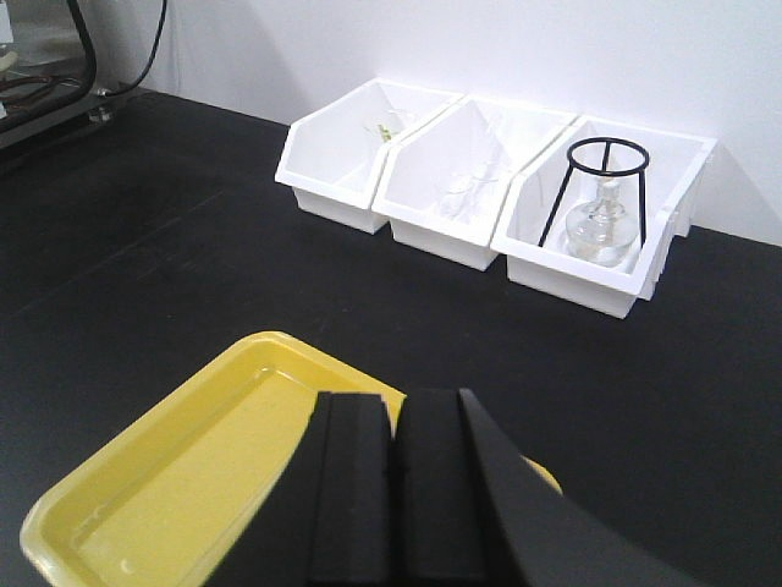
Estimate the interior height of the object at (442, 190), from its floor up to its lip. about 10 centimeters
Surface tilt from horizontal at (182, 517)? about 1°
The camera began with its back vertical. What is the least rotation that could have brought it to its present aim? about 39°
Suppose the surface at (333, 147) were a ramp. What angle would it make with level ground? about 80°
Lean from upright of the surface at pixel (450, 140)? about 8°
